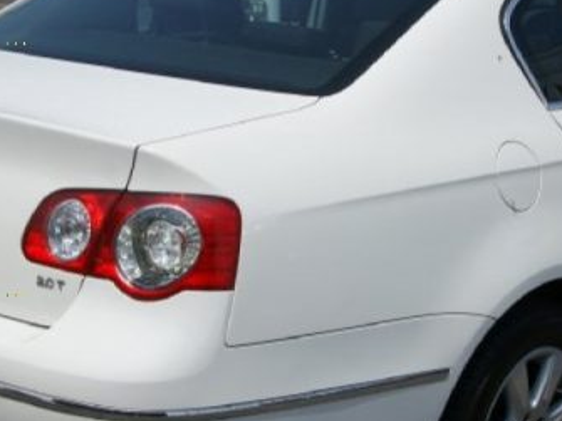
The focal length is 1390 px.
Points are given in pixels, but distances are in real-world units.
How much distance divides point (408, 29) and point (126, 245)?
0.97 m

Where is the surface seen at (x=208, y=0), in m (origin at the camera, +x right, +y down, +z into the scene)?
(-0.20, -0.59, 3.90)

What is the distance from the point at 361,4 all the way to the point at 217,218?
1.01 metres

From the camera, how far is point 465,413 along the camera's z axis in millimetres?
3238

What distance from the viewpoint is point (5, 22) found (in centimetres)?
408

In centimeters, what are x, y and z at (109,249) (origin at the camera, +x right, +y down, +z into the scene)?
(-35, 8, 287)

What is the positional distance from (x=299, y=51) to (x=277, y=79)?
0.66 feet

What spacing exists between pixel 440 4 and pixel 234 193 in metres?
0.93

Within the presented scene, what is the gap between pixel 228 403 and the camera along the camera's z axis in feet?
9.28

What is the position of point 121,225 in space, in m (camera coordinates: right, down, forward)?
(-0.33, 0.03, 2.86)

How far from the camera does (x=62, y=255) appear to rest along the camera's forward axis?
2.93 metres

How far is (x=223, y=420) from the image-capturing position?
2827 mm

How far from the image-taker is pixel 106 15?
390 centimetres

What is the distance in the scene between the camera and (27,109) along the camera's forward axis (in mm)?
3137

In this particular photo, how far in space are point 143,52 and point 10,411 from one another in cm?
108

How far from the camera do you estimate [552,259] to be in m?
3.39

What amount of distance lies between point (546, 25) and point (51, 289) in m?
1.55

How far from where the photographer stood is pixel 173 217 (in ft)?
9.31
